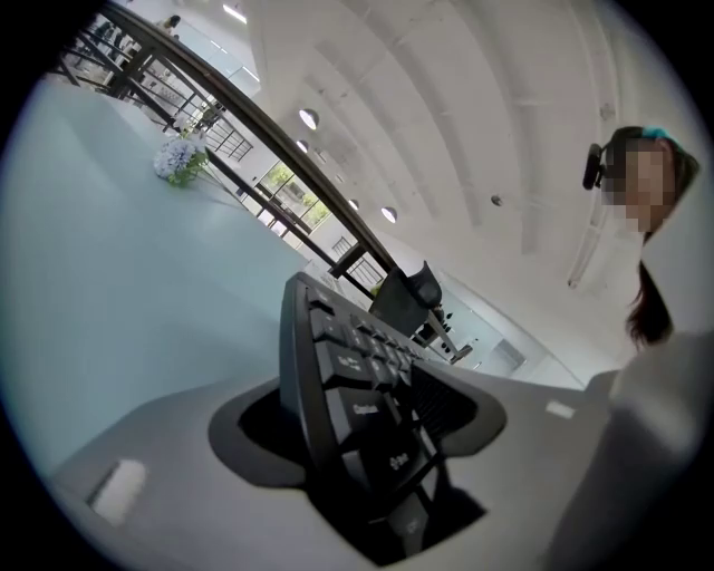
the keyboard near (x=334, y=367) depth value:
8 centimeters
the spot at pixel (x=325, y=220) depth value:
594 centimeters
the spot at pixel (x=373, y=224) depth value:
629 centimeters
the spot at pixel (x=297, y=185) depth value:
527 centimeters
the spot at pixel (x=424, y=162) depth value:
309 centimeters
the spot at pixel (x=468, y=347) depth value:
241 centimeters
the spot at pixel (x=376, y=228) or the spot at pixel (x=491, y=243) nearer camera:
The spot at pixel (x=491, y=243)
